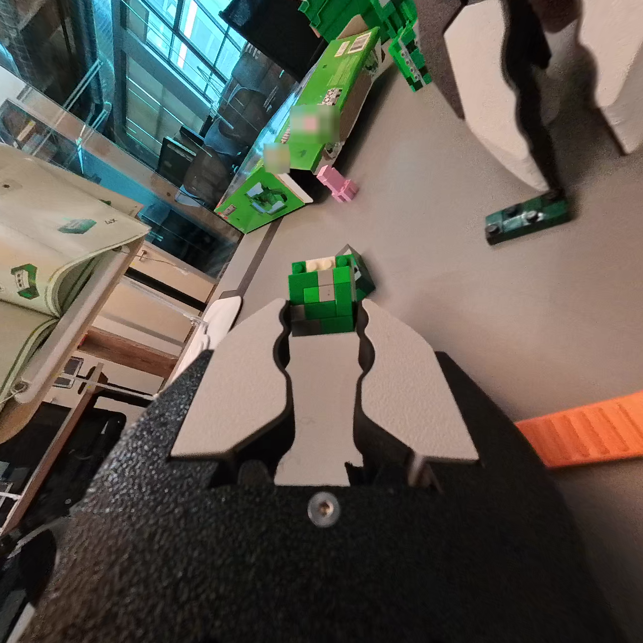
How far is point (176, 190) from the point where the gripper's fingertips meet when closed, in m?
4.08

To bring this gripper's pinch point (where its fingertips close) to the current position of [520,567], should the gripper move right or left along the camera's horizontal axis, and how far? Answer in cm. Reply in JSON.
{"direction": "right", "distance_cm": 3.1}

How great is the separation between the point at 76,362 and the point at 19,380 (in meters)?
2.62

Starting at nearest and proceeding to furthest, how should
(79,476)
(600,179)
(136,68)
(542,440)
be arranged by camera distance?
(542,440)
(600,179)
(79,476)
(136,68)

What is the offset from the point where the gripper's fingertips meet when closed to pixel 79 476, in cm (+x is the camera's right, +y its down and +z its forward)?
(-120.1, 77.8, 119.2)

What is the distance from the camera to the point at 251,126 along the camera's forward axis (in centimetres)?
310.2

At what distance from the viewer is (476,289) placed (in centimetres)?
13.9

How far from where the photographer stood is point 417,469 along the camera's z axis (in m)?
0.06

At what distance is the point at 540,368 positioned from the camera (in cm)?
10.5

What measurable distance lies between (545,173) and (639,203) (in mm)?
35

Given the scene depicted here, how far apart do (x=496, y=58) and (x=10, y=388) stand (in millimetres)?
469

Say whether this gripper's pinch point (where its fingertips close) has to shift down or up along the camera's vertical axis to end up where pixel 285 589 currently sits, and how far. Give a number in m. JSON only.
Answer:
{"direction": "down", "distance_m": 0.050}

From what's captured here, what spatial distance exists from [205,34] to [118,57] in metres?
1.45

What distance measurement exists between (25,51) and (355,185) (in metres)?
5.31

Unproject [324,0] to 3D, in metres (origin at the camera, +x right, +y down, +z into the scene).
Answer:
(0.004, -0.524, 0.441)

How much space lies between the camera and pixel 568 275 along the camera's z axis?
112 mm

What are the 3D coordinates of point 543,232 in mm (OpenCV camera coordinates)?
(104, -42, 127)

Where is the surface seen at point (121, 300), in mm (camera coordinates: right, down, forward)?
(-2334, -248, 3151)

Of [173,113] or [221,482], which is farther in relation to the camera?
[173,113]

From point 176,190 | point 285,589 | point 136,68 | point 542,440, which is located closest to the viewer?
point 285,589

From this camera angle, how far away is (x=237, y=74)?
3.09 m

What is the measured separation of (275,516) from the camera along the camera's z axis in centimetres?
4.9

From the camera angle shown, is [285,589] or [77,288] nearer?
[285,589]

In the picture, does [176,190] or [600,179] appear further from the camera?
[176,190]

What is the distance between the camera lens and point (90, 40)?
3741 mm

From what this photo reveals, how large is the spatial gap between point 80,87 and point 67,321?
587.7 centimetres

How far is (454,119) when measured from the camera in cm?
21.9
